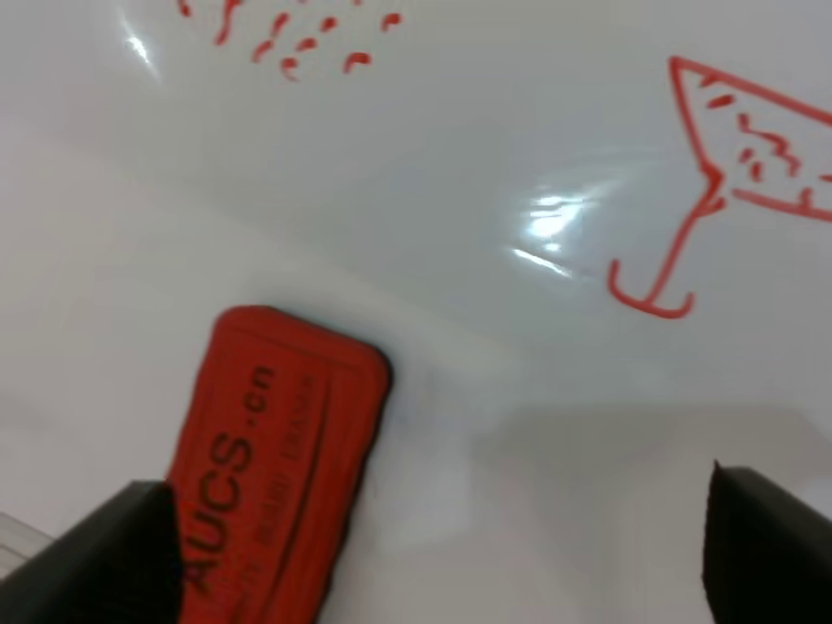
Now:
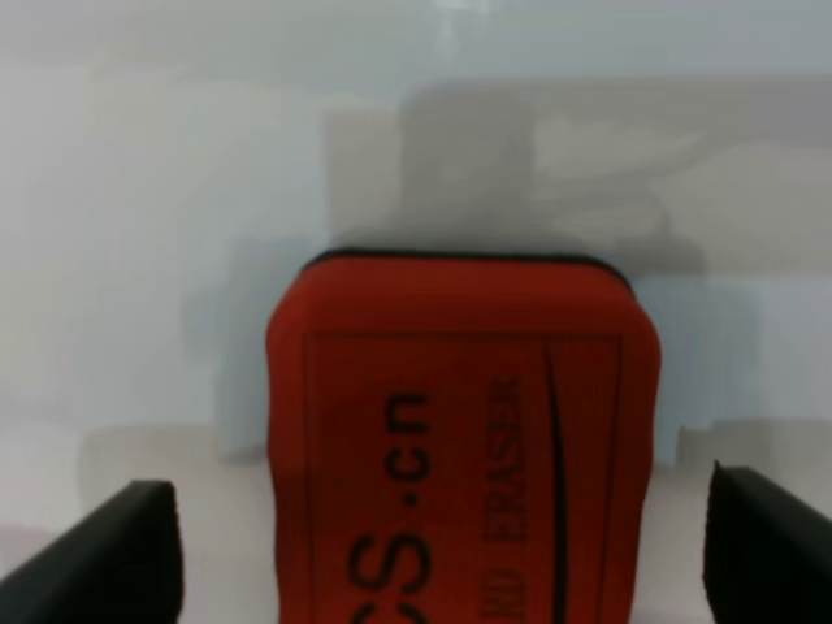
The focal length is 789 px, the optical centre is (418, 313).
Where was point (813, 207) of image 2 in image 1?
[500, 346]
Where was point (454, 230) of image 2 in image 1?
[324, 301]
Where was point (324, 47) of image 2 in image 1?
[291, 196]
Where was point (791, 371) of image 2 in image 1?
[474, 432]
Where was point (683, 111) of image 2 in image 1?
[448, 278]
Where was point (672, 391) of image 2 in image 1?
[410, 424]
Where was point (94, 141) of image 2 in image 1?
[171, 204]
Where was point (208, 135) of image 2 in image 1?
[224, 218]
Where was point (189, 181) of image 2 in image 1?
[207, 236]
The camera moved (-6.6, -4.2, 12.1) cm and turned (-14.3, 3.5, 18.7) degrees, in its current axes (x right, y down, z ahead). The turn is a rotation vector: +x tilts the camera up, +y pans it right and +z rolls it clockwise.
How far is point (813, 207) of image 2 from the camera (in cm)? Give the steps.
Same point in image 1: (500, 346)
Lens distortion: small
Without the rotation = (500, 346) rotated by (14.3, -3.5, -18.7) degrees = (427, 129)
Disparity in x = 427 - 813 = -386 px
Pixels from centre = 427 - 418 = 9 px
Depth = (focal length × move right - pixels from centre × move ahead) / disparity = (789 × (-6.6) - 9 × 12.1) / (-386) = (-5207.4 - 108.9) / (-386) = -5316.3 / (-386) = 13.8 cm
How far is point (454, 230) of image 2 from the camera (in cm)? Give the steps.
Same point in image 1: (324, 301)
Lens distortion: small
Without the rotation = (324, 301) rotated by (14.3, -3.5, -18.7) degrees = (240, 142)
Disparity in x = 240 - 454 = -214 px
Pixels from centre = 240 - 418 = -178 px
Depth = (focal length × move right - pixels from centre × move ahead) / disparity = (789 × (-6.6) - (-178) × 12.1) / (-214) = (-5207.4 - (-2153.8)) / (-214) = -3053.6 / (-214) = 14.3 cm
